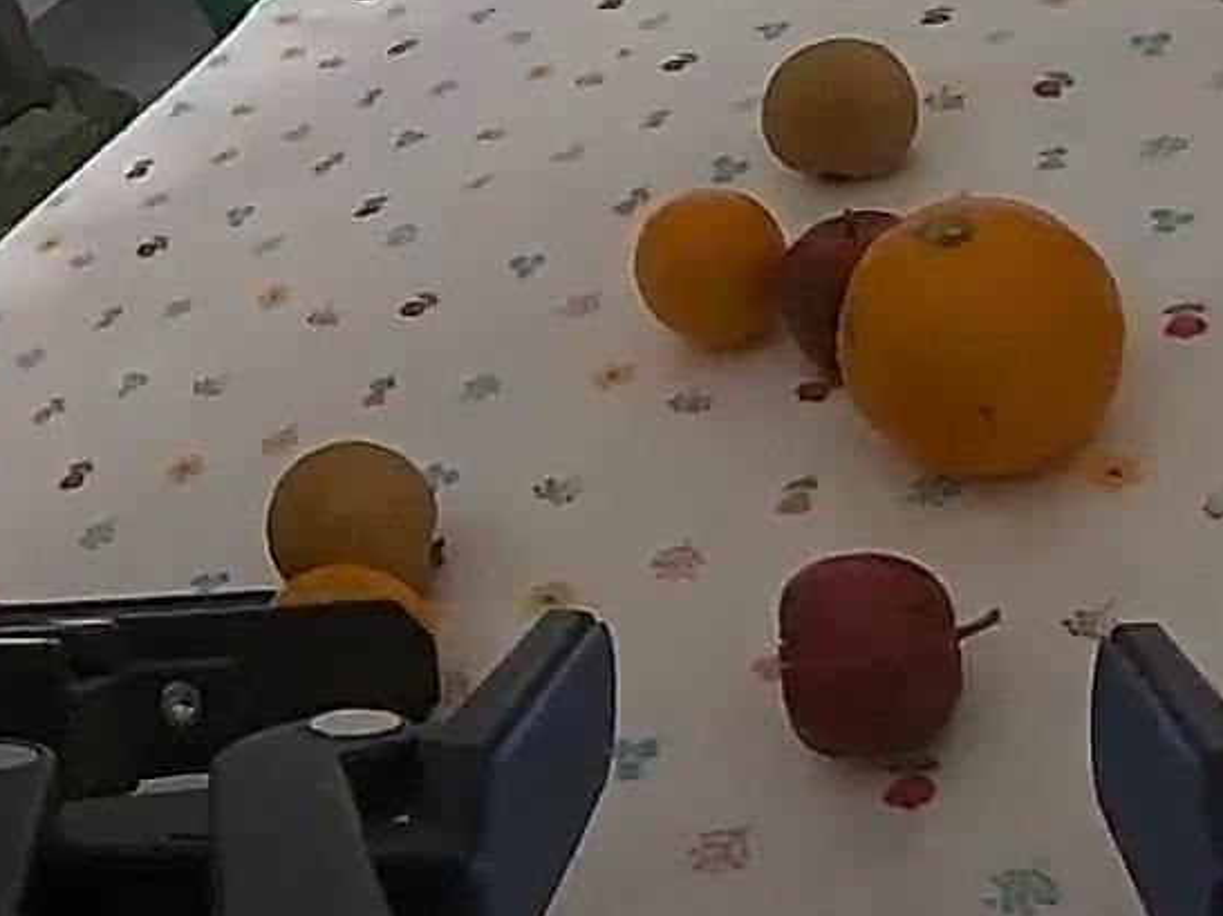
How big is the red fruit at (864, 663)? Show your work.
Real size ≈ 2.6 cm
Edges: (829, 757), (905, 559)
Apparent size = √((905 − 829)² + (757 − 559)²) = 212 px
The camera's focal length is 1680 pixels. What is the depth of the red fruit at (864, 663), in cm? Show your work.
Distance = focal length × real size / apparent size = 1680 × 2.6 / 212 = 20.6 cm
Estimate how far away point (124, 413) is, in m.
0.305
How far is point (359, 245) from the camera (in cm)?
33.5
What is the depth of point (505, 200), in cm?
33.7
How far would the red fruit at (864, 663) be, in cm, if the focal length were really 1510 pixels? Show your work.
Distance = focal length × real size / apparent size = 1510 × 2.6 / 212 = 18.5 cm
